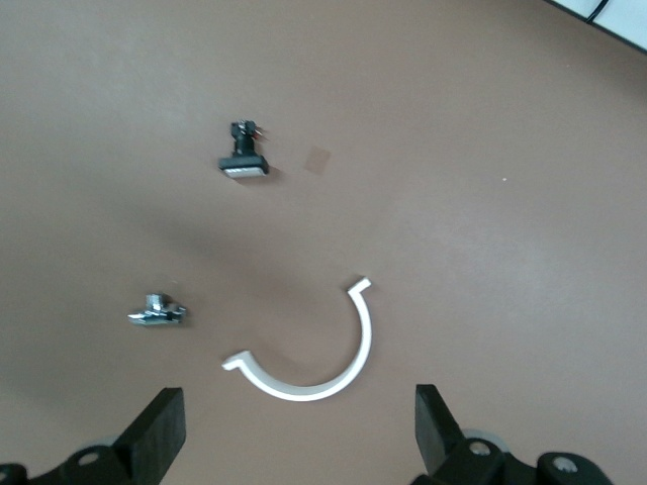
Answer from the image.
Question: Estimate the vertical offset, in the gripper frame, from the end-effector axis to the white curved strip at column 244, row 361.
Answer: Go 96 millimetres down.

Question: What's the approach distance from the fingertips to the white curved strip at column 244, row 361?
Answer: About 284 millimetres, forward only.

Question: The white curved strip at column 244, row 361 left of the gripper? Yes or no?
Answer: Yes.

